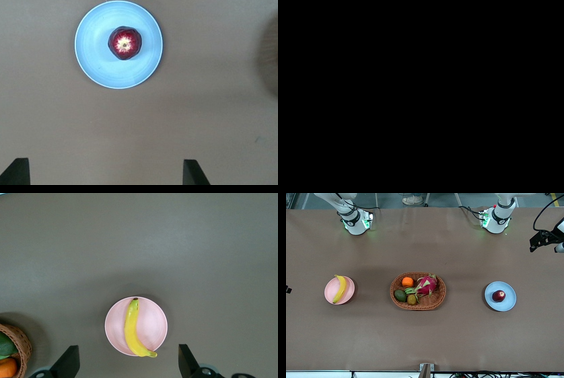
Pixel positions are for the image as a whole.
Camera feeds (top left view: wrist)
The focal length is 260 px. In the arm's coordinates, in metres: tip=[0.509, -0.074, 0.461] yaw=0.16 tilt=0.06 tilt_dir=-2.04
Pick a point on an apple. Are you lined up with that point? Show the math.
Apple: pixel (125, 42)
Going straight down, the gripper lands at: (124, 77)
Offset right in the picture ≈ 0.004 m
Offset up in the picture ≈ 0.082 m
Picture right, in the arm's axes = (cos(yaw), sin(yaw)) = (cos(0.16), sin(0.16)) = (0.987, 0.159)
Picture up, in the arm's axes = (-sin(yaw), cos(yaw)) = (-0.159, 0.987)
Move = offset right × picture right + offset up × picture up = 0.004 × (0.987, 0.159) + 0.082 × (-0.159, 0.987) = (-0.009, 0.082) m
New position = tip + move = (0.509, -0.074) + (-0.009, 0.082) = (0.500, 0.008) m
Distance to move = √((-0.009)² + 0.082²) = 0.082 m
Lined up (within 0.02 m)? 0.082 ≥ 0.02, so no
